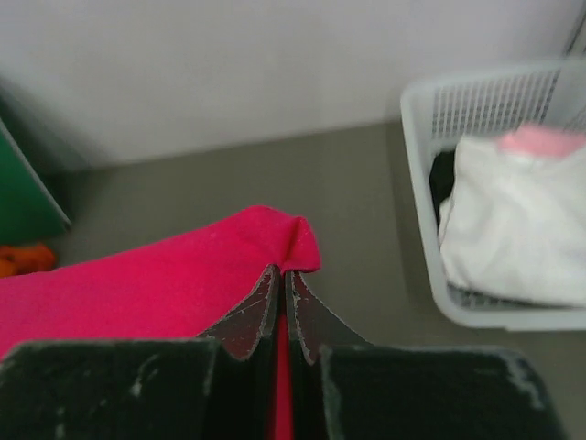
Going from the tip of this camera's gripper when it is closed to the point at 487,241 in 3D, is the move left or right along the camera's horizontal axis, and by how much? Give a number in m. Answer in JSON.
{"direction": "right", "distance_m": 0.236}

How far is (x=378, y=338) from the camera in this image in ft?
1.520

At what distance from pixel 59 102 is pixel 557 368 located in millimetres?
823

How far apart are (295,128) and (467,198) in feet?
1.084

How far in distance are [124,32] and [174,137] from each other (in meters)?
0.213

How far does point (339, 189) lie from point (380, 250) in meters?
0.127

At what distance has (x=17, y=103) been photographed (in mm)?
617

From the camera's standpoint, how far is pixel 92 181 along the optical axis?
2.468ft

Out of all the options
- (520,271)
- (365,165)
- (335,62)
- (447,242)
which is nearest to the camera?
(520,271)

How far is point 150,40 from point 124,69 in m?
0.075

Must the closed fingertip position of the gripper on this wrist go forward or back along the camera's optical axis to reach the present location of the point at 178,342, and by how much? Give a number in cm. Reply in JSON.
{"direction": "back", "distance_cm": 11.5}

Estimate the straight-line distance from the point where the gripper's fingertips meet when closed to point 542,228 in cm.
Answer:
39.0

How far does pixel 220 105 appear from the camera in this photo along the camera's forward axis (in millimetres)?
617

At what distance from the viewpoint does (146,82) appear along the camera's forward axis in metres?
0.575

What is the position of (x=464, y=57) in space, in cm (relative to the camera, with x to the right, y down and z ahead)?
(25.3, -24.4, 52.2)

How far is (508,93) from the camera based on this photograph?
510mm

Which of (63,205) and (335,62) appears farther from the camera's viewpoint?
(63,205)

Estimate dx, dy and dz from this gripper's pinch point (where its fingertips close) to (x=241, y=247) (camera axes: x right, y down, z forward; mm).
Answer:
(-19, -9, 8)

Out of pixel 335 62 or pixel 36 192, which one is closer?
pixel 335 62

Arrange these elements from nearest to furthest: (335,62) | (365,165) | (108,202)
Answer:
(335,62)
(365,165)
(108,202)

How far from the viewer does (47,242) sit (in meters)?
0.700

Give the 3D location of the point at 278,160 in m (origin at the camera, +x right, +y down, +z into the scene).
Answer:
(-0.025, -0.112, 0.648)

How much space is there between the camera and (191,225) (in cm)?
62.8

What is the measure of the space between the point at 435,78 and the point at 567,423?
1.472 ft

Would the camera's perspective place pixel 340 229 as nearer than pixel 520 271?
No

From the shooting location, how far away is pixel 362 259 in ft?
1.706

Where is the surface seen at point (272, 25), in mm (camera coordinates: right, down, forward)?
(-28, -270, 487)
